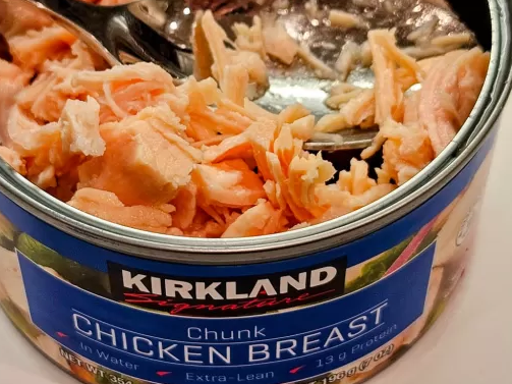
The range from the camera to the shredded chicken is 0.296 meters.
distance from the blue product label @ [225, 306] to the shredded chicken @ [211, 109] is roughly 0.044 meters
